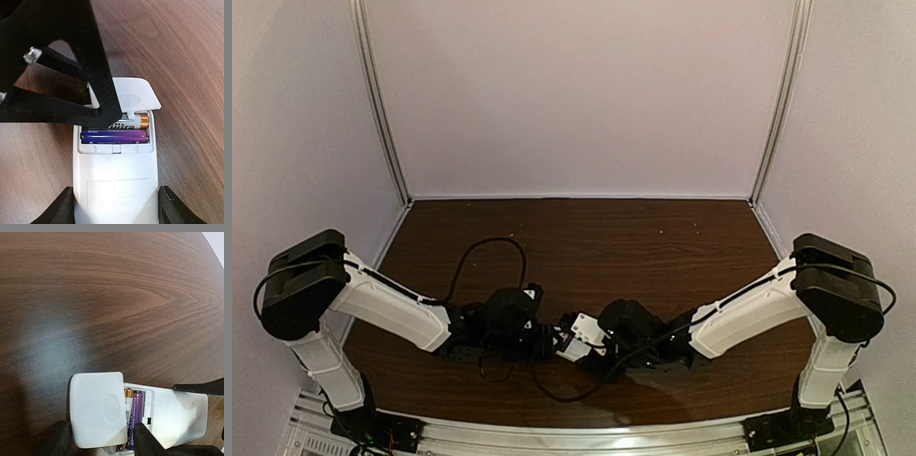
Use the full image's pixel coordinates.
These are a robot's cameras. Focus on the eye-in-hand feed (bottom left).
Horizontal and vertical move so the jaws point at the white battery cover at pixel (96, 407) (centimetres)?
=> Correction is 0.4cm to the left and 1.4cm up.
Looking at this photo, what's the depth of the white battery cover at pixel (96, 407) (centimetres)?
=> Around 9.4cm.
